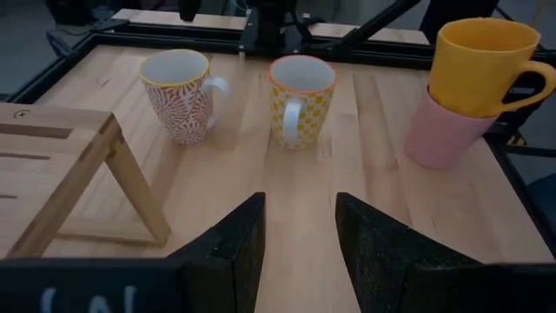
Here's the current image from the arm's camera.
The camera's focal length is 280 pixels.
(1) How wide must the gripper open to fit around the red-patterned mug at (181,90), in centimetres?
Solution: approximately 8.2 cm
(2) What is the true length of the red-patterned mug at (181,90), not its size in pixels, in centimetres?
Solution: approximately 11.7 cm
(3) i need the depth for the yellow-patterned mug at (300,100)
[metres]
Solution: approximately 0.328 m
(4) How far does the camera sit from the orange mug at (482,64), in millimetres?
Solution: approximately 276 mm
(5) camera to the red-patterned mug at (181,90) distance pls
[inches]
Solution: approximately 13.0 in
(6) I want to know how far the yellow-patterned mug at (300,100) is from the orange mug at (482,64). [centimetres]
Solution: approximately 18.7 cm
